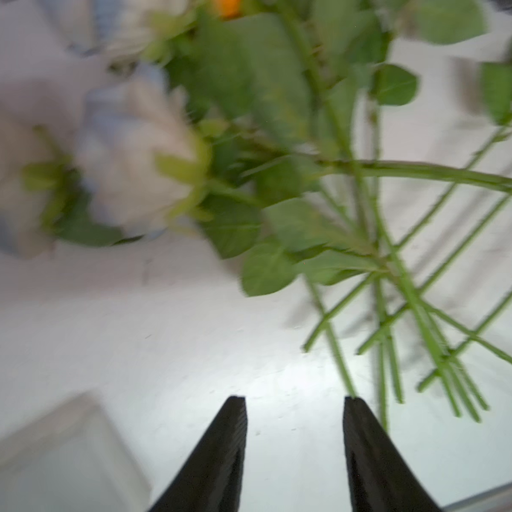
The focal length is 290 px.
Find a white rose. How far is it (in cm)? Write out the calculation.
Pixel: (142, 157)
Endpoints: (84, 183), (189, 126)
Apparent size = √((189 − 84)² + (183 − 126)²) = 119 px
Actual size ≈ 5.4 cm
Depth = focal length × actual size / apparent size = 290 × 5.4 / 119 = 13.2 cm
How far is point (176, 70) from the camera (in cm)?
17.5
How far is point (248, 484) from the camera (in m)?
0.210
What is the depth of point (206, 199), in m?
0.179
